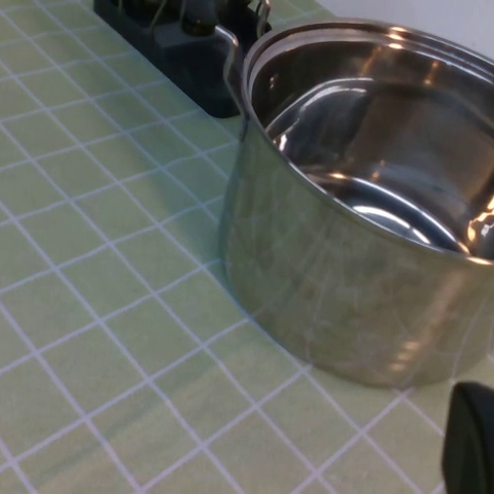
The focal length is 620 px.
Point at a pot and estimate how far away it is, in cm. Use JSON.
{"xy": [399, 215], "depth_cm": 50.0}
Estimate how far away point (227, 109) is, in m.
0.540
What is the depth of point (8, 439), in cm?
31.0
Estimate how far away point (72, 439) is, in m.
0.317
